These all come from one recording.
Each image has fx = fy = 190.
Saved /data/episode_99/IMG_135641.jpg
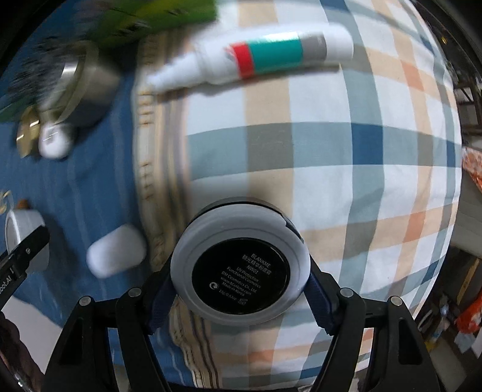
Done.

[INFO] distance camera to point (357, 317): 51 millimetres
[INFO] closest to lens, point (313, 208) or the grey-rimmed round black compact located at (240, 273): the grey-rimmed round black compact located at (240, 273)
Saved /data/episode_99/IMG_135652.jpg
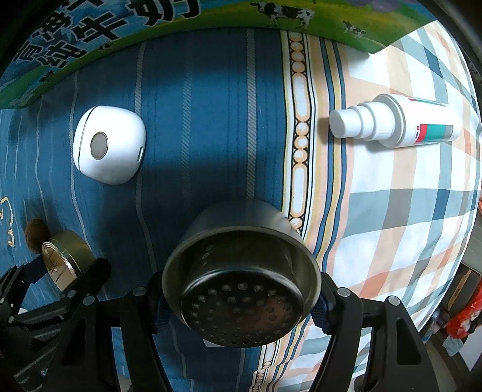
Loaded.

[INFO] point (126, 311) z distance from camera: 61 millimetres
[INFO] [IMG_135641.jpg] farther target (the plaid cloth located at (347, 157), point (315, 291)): the plaid cloth located at (347, 157)
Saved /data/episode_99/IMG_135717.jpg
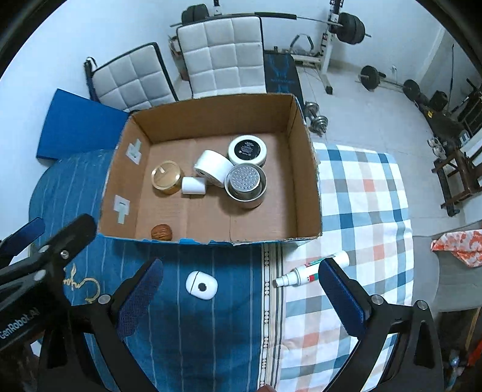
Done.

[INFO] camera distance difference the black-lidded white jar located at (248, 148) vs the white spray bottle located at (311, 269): 77 millimetres
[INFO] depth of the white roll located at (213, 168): 314 millimetres
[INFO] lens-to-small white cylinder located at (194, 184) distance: 340 millimetres
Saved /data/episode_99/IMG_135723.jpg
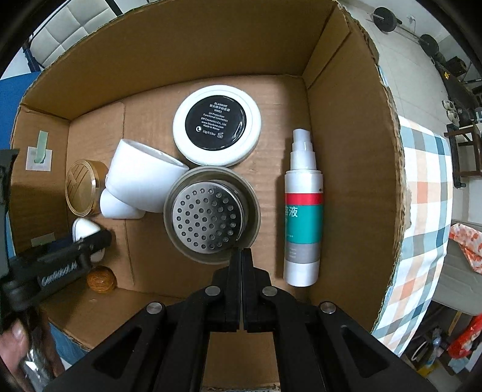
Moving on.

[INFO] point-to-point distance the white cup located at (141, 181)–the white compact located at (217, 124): 72 millimetres
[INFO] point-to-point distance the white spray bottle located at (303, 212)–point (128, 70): 203 millimetres
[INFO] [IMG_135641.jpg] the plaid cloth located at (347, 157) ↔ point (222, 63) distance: 135 millimetres
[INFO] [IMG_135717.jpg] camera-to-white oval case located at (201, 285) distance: 293 millimetres
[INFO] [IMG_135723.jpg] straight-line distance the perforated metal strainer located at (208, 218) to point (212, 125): 73 millimetres
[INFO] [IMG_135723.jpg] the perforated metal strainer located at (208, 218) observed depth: 114 millimetres
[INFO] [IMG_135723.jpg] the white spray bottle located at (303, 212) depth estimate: 139 millimetres
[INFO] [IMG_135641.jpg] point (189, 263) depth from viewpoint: 84 millimetres
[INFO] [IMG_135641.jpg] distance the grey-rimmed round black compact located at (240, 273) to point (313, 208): 107 millimetres
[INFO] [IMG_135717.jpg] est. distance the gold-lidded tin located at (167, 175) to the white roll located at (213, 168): 105 millimetres
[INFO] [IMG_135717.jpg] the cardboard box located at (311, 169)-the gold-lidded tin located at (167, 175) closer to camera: the cardboard box
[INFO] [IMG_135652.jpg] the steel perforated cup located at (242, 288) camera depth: 61 millimetres
